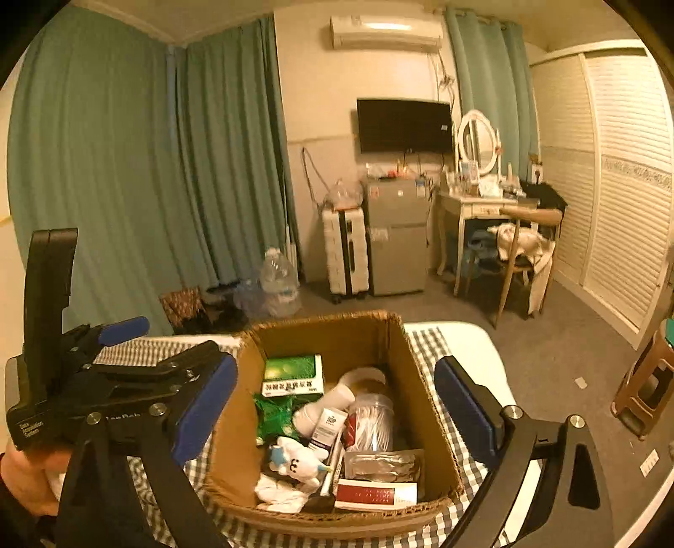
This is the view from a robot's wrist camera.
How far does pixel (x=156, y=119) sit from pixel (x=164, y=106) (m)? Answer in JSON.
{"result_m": 0.188}
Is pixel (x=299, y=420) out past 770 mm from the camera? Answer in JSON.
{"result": false}
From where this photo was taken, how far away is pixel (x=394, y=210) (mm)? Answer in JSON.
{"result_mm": 1607}
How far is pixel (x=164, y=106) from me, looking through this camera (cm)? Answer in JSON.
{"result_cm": 140.7}
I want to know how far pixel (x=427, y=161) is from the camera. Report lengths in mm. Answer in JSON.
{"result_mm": 1787}
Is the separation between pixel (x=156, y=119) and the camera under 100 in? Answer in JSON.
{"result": true}
